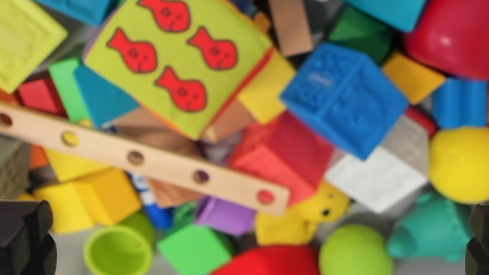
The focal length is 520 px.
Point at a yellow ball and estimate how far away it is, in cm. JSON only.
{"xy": [469, 163], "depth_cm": 38.7}
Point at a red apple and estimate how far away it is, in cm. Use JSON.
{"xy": [465, 21], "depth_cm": 34.0}
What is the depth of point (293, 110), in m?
0.365
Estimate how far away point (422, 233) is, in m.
0.420
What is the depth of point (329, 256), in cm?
42.8
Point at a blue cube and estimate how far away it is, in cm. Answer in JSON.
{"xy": [345, 97], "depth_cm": 33.5}
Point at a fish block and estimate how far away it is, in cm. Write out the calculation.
Position in the image: (178, 41)
Edges: (123, 3), (236, 93)
Size in pixels = √((236 − 123)² + (93 − 3)²) = 144 px
True size ≈ 8.0 cm
Distance from the camera = focal length × true size / size in pixels = 520 × 8.0 / 144 = 28.9 cm
